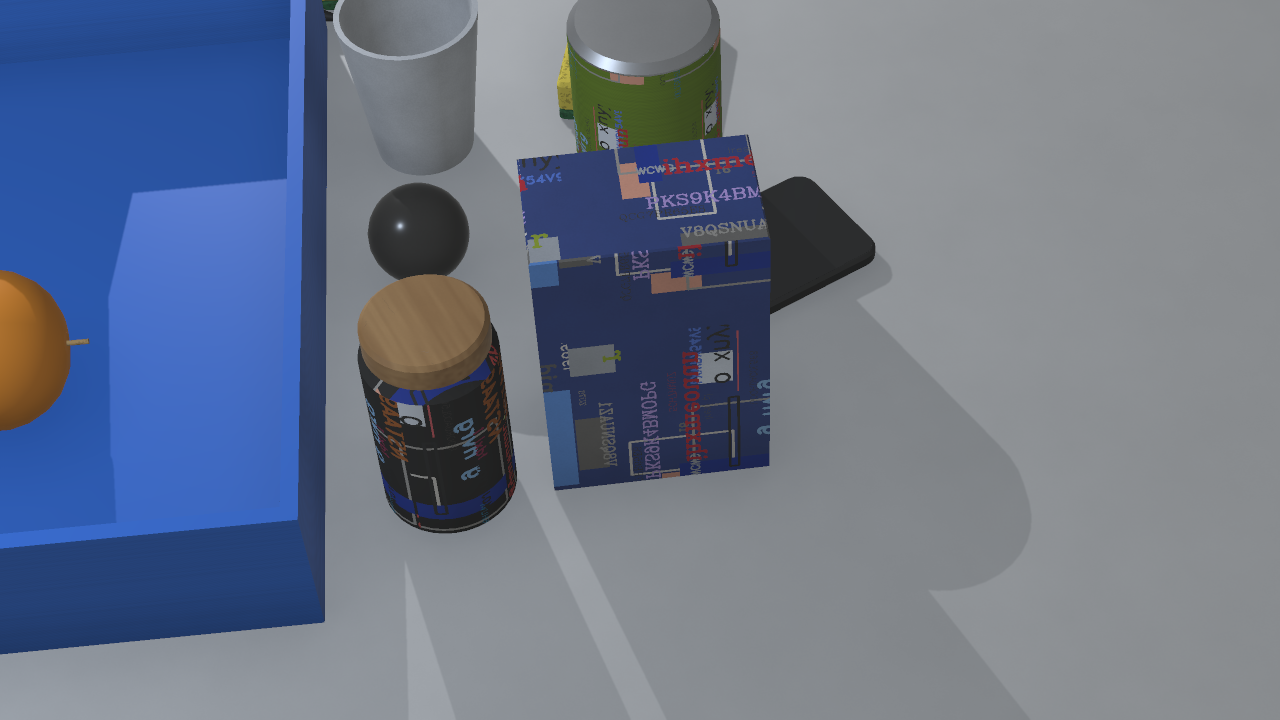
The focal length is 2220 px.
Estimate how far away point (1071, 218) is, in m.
1.116
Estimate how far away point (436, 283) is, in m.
0.946
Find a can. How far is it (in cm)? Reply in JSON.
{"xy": [644, 72], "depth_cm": 104.2}
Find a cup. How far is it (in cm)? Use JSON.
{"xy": [417, 88], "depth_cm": 110.0}
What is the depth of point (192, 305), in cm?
109.8
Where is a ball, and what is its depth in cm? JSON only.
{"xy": [418, 231], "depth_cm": 106.8}
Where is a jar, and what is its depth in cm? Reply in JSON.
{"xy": [437, 403], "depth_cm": 92.8}
